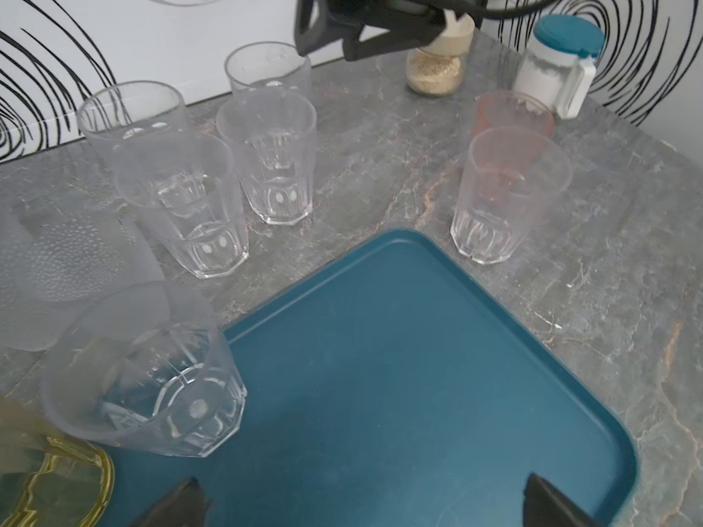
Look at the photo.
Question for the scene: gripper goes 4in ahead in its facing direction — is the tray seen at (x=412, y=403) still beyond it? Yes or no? yes
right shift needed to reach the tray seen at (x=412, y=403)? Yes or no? yes
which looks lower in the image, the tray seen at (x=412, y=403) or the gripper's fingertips the gripper's fingertips
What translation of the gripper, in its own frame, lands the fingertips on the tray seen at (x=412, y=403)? right: 1.5in, then down: 3.6in, then forward: 5.3in
